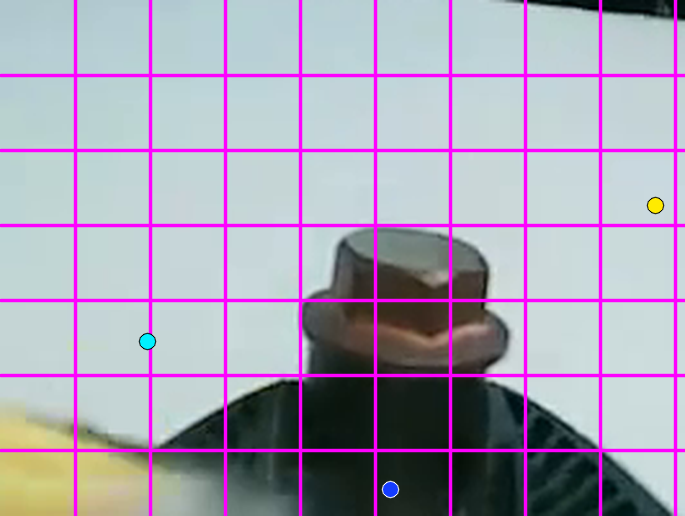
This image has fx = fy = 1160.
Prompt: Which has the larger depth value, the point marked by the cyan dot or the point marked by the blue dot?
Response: the point marked by the cyan dot

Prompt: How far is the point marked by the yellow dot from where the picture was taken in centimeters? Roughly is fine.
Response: roughly 36 cm

